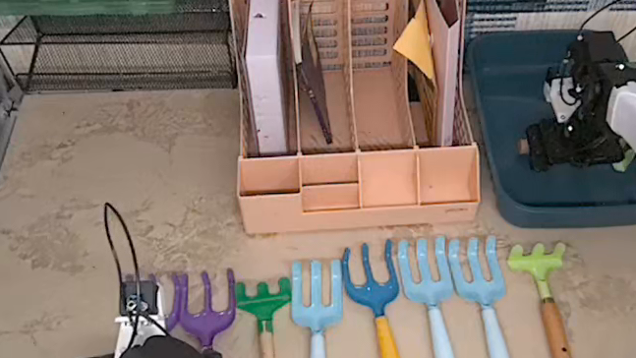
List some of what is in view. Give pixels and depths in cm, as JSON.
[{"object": "black mesh shelf rack", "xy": [168, 14], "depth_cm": 96.8}, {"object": "pink plastic desk organizer", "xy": [336, 58], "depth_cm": 122.3}, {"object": "white grey book", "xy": [265, 46], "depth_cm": 98.4}]
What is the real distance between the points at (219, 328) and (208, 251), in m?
0.12
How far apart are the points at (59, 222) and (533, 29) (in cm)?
79.0
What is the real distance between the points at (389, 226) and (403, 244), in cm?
5.0
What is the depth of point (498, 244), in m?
1.03
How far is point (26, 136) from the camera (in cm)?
118.3
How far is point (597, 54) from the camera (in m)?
0.93
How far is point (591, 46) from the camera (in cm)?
93.5
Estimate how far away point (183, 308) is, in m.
0.98
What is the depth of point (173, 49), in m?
1.23
